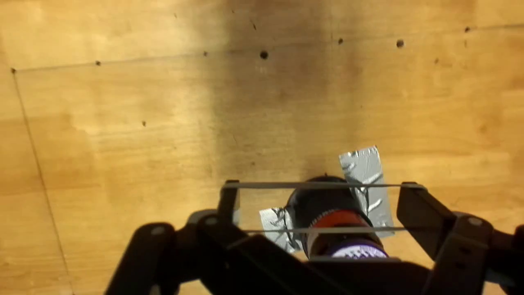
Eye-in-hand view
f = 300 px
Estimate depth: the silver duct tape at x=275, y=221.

Roughly 15.6 inches

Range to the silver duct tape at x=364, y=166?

Roughly 15.0 inches

